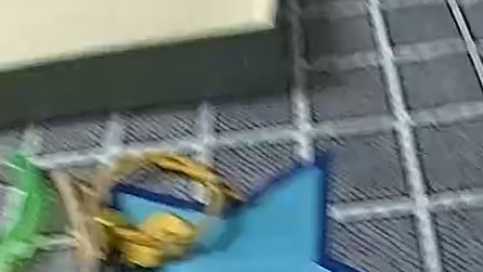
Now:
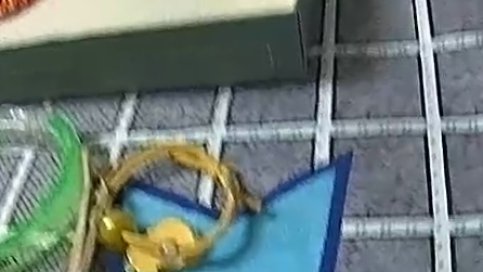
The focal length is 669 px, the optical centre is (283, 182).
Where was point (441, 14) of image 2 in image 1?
[397, 30]
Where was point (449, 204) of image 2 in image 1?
[425, 185]
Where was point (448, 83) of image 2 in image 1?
[411, 87]
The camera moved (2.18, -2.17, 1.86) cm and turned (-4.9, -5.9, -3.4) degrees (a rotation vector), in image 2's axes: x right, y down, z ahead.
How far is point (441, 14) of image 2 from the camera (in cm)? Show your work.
In image 1: (397, 30)
Lens distortion: too large to triangulate
Depth by eye ~ 26.8 cm
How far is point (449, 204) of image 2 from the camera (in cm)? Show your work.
In image 1: (425, 185)
Lens distortion: small
Corrected for the turn = (425, 185) rotated by (4.9, 5.9, 3.4) degrees = (501, 138)
Shift in y = 138 - 204 = -66 px
Pixels from centre = 138 - 182 = -44 px
Depth = (focal length * move down - pixels from centre * move ahead) / shift = (669 * (-2.17) - (-44) * 1.86) / (-66) = (-1451.73 - (-81.84)) / (-66) = -1369.89 / (-66) = 20.8 cm
